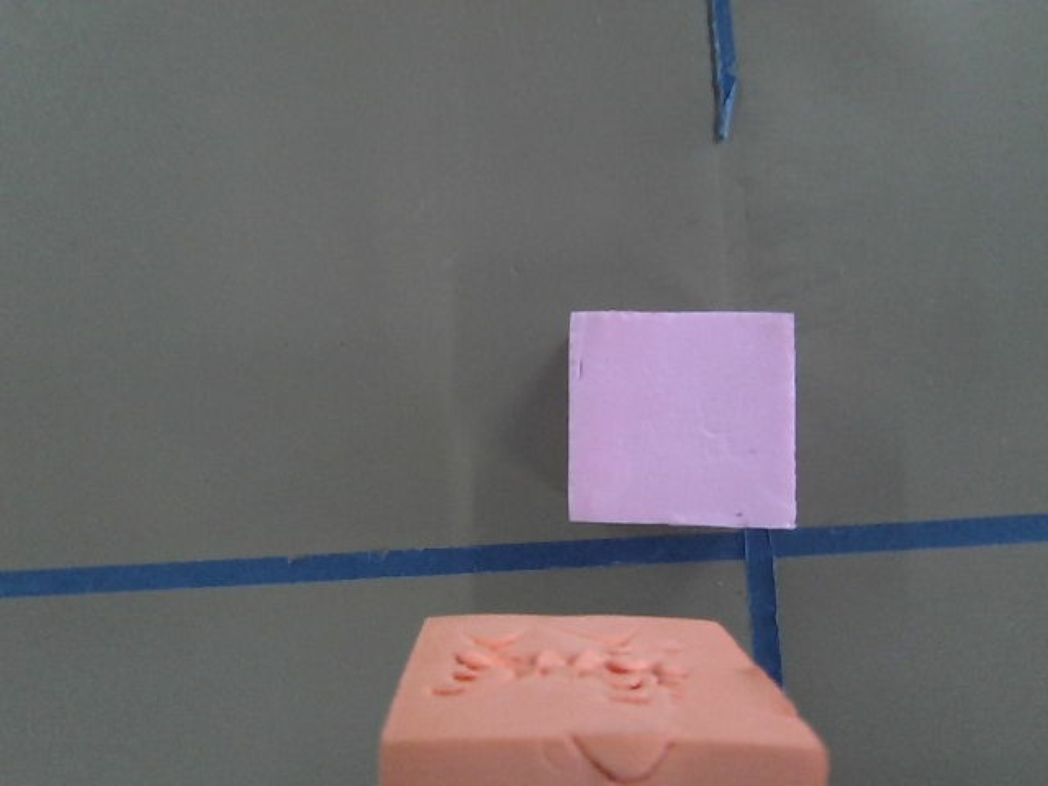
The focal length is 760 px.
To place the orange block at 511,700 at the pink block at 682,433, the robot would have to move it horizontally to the right in the image.
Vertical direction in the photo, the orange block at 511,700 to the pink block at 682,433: up.
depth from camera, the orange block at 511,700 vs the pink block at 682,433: closer
